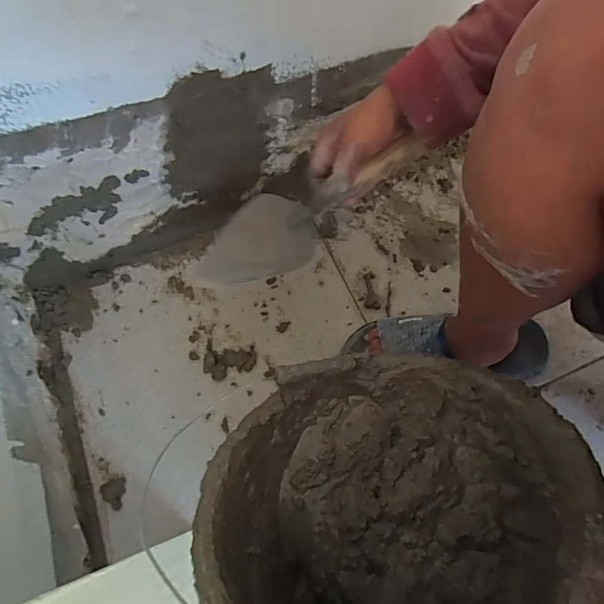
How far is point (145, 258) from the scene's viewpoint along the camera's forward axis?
63.4cm

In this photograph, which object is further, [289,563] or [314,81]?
[314,81]

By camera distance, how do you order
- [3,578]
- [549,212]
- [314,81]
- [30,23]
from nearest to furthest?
[549,212], [30,23], [3,578], [314,81]

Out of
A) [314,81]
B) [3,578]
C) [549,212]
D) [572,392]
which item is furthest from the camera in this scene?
[572,392]

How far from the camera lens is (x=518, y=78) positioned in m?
0.205

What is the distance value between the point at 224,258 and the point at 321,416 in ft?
0.639

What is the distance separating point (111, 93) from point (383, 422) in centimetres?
41.1

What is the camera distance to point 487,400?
380 millimetres

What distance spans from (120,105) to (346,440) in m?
0.397

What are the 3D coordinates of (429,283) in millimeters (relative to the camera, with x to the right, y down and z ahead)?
(181, -26, 606)

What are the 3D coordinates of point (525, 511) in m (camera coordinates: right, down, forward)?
(0.190, 0.178, 0.363)

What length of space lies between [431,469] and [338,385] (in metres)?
0.114

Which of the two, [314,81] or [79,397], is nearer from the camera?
[314,81]

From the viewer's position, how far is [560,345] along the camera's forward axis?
21.89 inches

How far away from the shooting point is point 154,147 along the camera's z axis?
1.550 ft

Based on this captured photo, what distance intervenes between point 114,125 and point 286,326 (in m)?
0.314

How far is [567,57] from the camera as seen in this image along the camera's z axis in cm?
18.1

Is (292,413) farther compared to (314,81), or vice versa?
(314,81)

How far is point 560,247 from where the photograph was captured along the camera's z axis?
246 millimetres

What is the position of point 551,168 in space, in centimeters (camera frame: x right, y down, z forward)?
(12.4, -6.6, 21.1)

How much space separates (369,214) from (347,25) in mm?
266

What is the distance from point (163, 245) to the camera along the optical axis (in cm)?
62.4

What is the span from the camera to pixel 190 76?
41.9 centimetres
